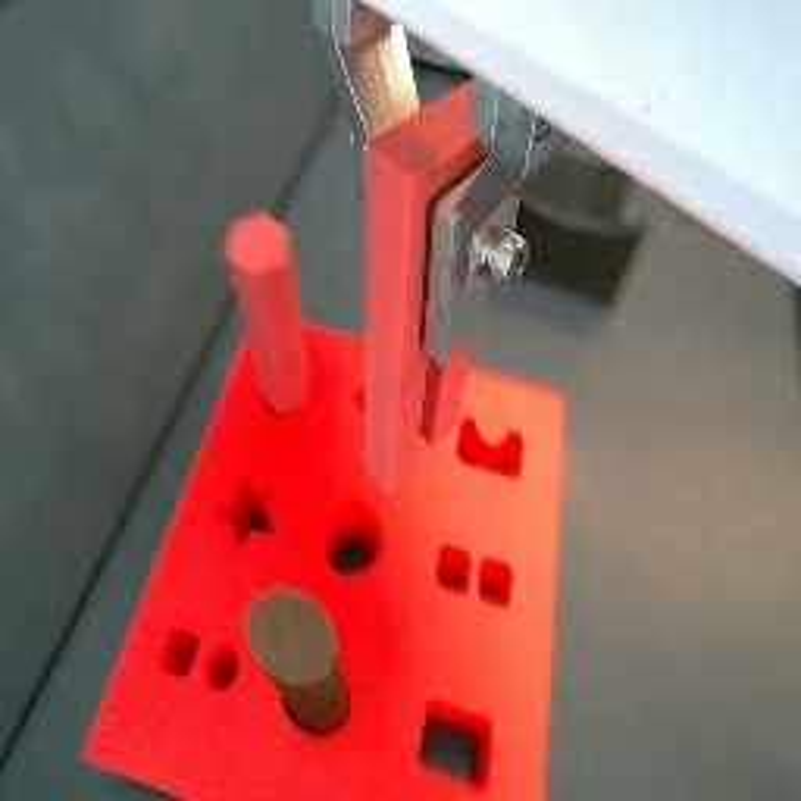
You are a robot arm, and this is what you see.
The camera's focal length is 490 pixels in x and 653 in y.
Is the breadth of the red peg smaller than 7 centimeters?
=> Yes.
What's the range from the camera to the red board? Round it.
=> 28 centimeters.
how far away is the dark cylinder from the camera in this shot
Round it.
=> 17 centimeters.
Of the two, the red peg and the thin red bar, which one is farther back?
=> The red peg.
